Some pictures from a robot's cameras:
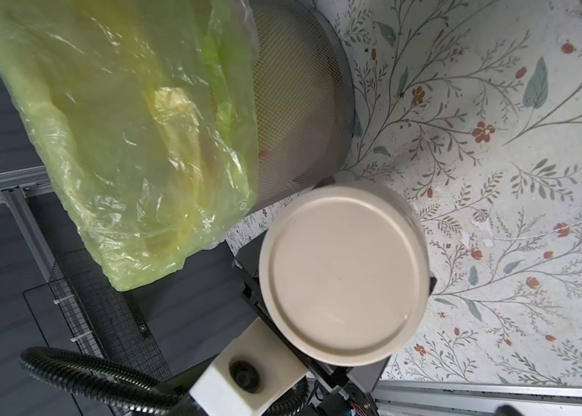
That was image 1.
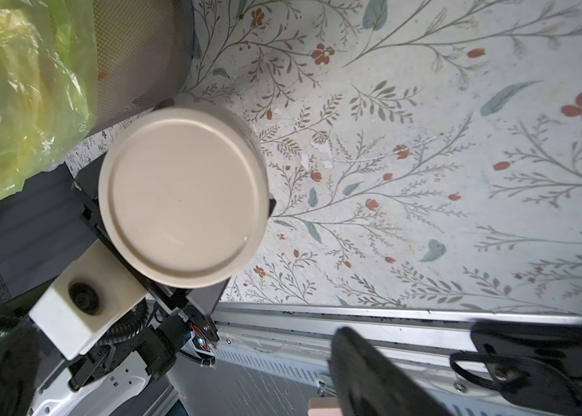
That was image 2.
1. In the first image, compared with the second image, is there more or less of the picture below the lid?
Less.
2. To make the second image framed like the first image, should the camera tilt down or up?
Up.
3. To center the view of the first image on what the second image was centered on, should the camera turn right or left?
Right.
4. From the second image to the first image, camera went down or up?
Up.
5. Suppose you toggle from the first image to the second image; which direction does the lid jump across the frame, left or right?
Left.
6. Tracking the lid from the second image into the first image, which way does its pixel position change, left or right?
Right.
